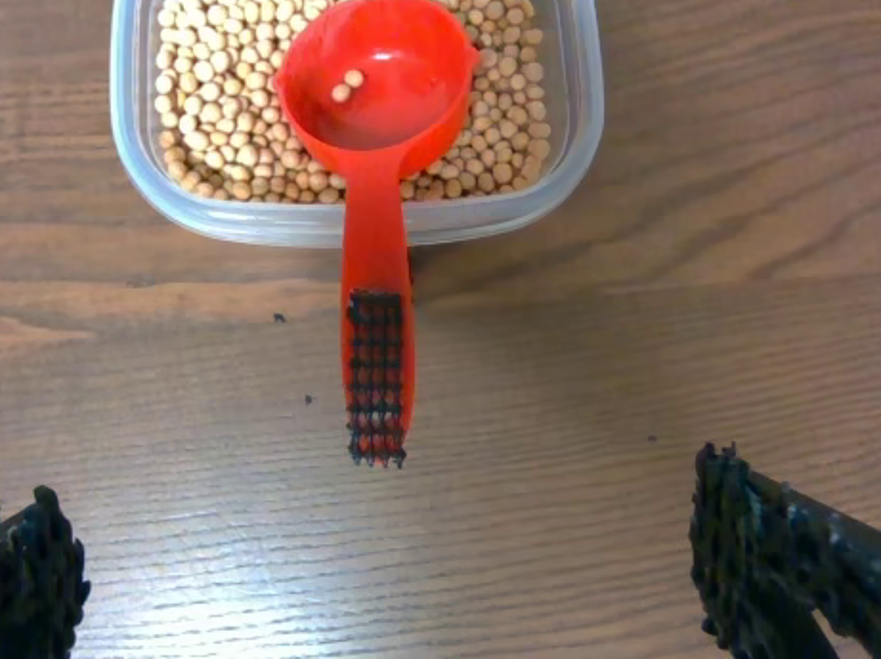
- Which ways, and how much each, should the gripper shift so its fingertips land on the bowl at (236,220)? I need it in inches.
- left: 1.6 inches, up: 0.6 inches, forward: 4.6 inches
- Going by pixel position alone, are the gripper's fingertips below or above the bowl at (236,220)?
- below
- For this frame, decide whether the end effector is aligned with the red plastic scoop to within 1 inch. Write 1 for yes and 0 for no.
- 0
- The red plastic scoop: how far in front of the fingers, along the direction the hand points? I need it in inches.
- 6.9 inches
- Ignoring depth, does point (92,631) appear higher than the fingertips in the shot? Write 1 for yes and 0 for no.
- 0
